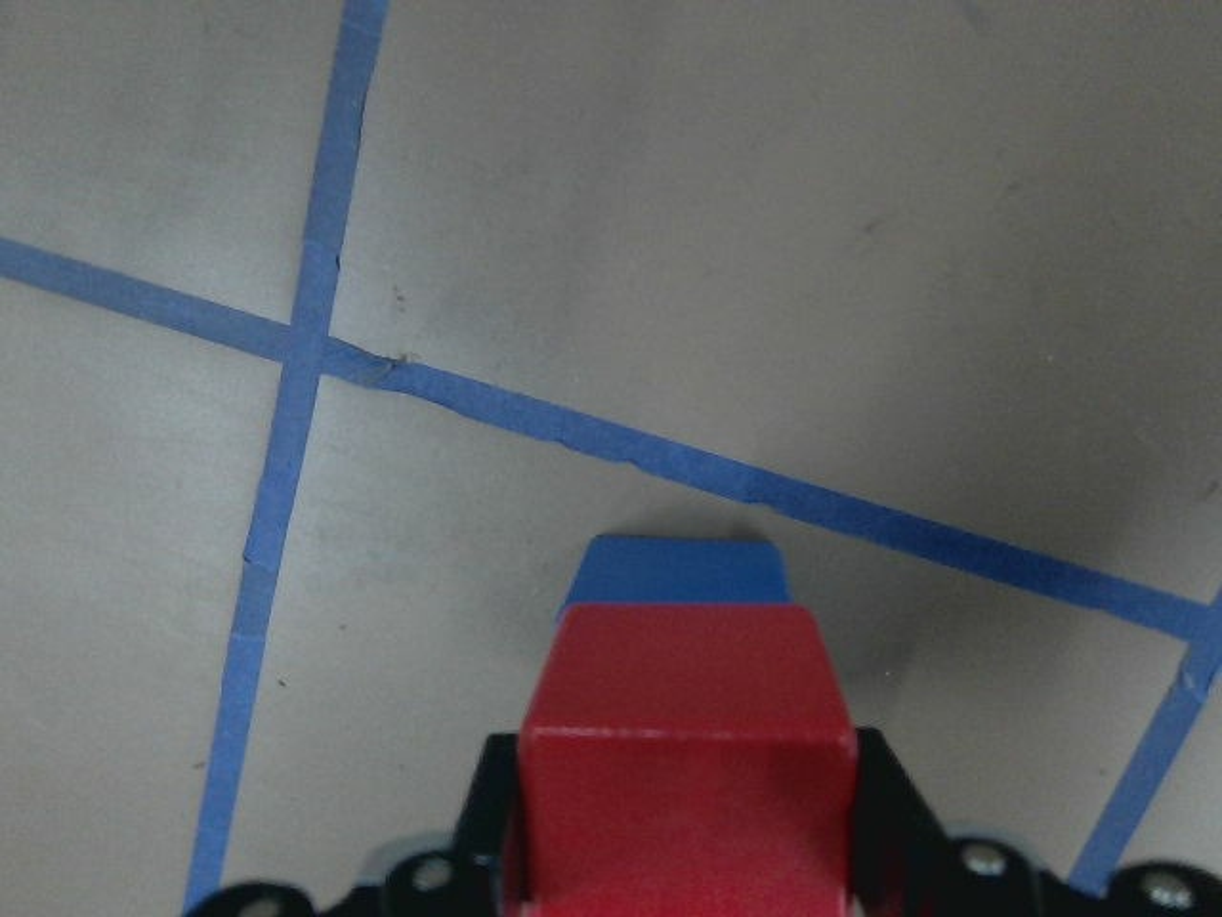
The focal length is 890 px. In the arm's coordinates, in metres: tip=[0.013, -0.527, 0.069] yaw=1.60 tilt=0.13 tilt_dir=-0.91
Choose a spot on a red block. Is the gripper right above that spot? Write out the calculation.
Red block: pixel (690, 740)
Going straight down, the gripper lands at: (680, 778)
Gap right in the image ≈ 0.003 m
Gap up in the image ≈ 0.019 m
Image right, in the arm's axes = (cos(yaw), sin(yaw)) = (cos(1.60), sin(1.60)) = (-0.029, 1.000)
Image up, in the arm's axes = (-sin(yaw), cos(yaw)) = (-1.000, -0.029)
Move = gap right × image right + gap up × image up = 0.003 × (-0.029, 1.000) + 0.019 × (-1.000, -0.029) = (-0.019, 0.002) m
New position = tip + move = (0.013, -0.527) + (-0.019, 0.002) = (-0.006, -0.525) m
Length of the move = √((-0.019)² + 0.002²) = 0.019 m
Lined up (within 0.02 m)? 0.019 < 0.02, so yes
